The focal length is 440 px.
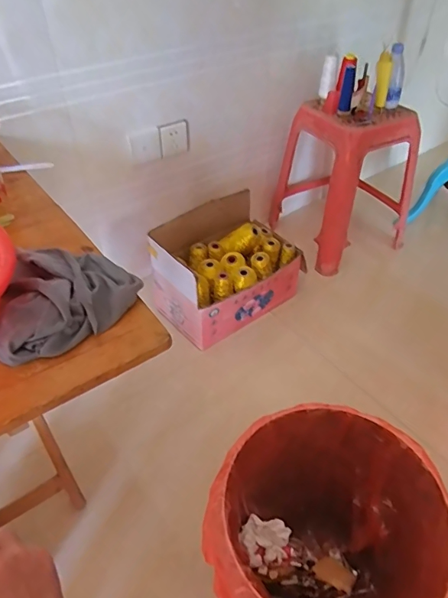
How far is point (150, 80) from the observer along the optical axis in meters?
1.036

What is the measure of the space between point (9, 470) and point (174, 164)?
2.859 ft

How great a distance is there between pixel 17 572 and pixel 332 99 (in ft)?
4.158

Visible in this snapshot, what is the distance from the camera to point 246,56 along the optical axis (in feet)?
3.918

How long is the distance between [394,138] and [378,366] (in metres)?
0.650

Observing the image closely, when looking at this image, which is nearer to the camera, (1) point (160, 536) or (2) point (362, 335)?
(1) point (160, 536)

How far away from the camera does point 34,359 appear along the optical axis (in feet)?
1.561

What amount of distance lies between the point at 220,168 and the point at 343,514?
988 mm

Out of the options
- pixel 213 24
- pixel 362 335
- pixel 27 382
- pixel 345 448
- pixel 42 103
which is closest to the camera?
pixel 27 382

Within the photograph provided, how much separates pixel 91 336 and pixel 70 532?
0.564 metres

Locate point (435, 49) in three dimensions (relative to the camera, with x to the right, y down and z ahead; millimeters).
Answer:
(760, -898, 1578)

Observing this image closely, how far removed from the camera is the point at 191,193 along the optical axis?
1338 mm

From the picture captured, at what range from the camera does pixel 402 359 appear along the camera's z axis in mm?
1352

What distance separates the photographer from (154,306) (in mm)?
1261

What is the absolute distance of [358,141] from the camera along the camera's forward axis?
1158 millimetres

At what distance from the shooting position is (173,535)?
87.9 centimetres

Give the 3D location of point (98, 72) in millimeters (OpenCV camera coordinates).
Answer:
(-274, -494, 955)

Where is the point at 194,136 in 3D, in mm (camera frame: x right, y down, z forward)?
(-81, -449, 1212)

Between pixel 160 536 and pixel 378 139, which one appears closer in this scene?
pixel 160 536

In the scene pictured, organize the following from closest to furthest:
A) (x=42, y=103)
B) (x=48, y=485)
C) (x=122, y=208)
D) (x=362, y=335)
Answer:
(x=48, y=485), (x=42, y=103), (x=122, y=208), (x=362, y=335)

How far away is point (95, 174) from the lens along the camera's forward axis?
112.0 cm

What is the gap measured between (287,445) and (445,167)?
1.234 meters

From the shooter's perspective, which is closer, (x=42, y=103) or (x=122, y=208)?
(x=42, y=103)
